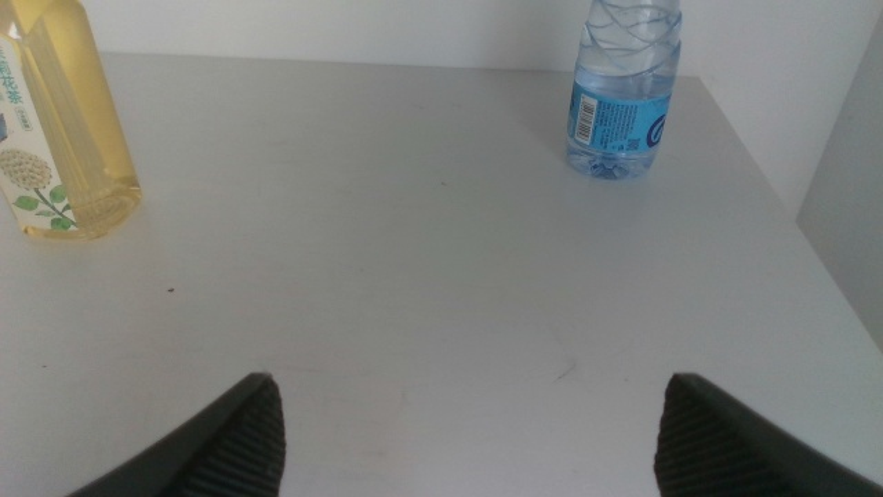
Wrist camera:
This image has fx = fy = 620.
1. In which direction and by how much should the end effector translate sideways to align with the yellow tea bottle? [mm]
Around 220 mm to the left.
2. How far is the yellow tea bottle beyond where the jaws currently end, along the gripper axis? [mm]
That'd be 249 mm.
